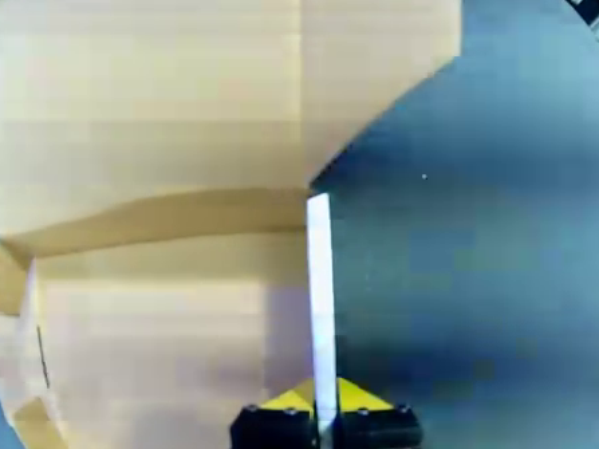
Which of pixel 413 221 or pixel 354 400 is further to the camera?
pixel 413 221

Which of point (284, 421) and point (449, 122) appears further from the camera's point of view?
point (449, 122)

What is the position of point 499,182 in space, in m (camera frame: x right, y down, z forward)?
(0.104, -0.027, 0.121)

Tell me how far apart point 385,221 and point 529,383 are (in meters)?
0.126

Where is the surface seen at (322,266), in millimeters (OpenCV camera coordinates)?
(7, 13, 86)

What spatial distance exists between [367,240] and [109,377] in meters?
0.155

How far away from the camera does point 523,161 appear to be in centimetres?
12.3

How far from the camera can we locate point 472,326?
107mm

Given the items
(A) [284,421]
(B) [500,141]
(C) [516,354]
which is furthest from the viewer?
(B) [500,141]

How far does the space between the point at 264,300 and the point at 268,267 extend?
14 mm

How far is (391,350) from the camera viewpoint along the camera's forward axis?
0.353ft

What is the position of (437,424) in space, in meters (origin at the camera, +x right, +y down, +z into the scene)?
(0.066, 0.094, 0.098)

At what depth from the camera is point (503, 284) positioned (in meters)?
0.110

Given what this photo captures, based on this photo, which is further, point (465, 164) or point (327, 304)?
point (465, 164)

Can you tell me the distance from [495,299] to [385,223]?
0.068m

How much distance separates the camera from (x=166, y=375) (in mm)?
110

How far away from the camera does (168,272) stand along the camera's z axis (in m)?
0.120

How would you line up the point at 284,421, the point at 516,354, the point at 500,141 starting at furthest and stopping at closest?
the point at 500,141
the point at 516,354
the point at 284,421

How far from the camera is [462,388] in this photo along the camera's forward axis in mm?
101

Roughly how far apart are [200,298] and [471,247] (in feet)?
0.418

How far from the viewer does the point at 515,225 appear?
115 mm

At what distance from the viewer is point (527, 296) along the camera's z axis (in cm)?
10.7
